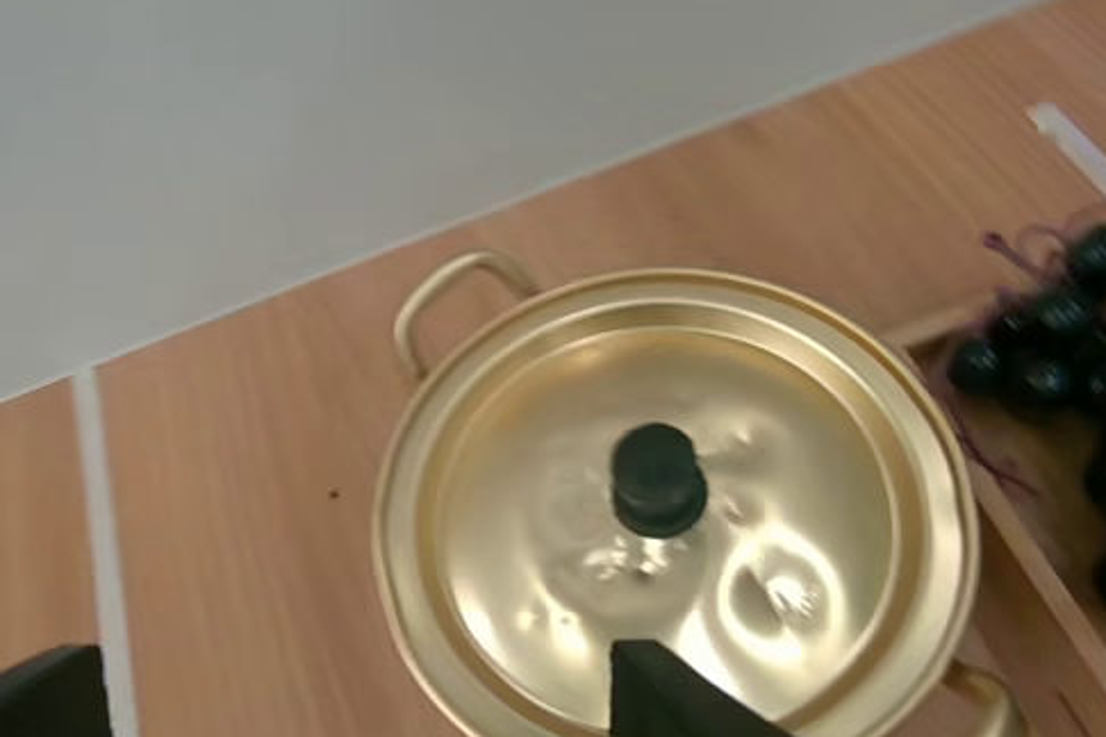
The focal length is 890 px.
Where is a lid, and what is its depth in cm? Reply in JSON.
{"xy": [711, 581], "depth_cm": 24.1}
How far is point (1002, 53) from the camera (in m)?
0.38
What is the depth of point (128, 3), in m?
0.29
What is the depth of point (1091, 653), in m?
0.26
